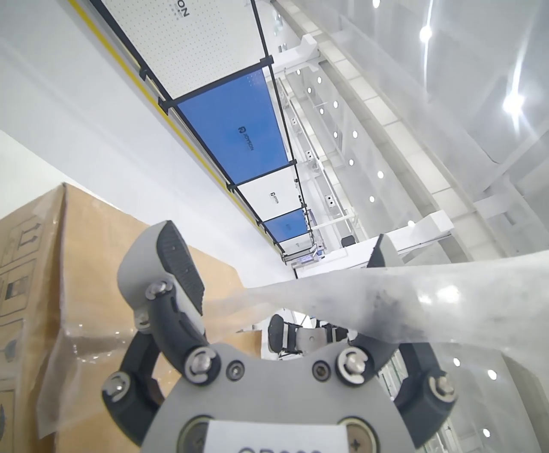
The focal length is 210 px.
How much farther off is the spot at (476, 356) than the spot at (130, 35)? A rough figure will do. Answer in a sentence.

Subtracting the depth of the spot at (130, 35) from that of the spot at (476, 356) gives 3.0 meters.

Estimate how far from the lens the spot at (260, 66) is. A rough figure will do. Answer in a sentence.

From the viewpoint of this photo, the spot at (260, 66) is 1.9 meters away.

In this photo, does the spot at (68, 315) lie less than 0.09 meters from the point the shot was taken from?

no

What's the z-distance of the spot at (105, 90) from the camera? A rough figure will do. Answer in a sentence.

The z-distance from the camera to the spot at (105, 90) is 1.3 meters.

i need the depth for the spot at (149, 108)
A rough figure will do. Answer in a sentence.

Measured from the camera, the spot at (149, 108) is 1.7 meters away.

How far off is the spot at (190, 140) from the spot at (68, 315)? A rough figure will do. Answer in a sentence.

distance from the spot at (68, 315) to the spot at (190, 140) is roughly 2.6 meters

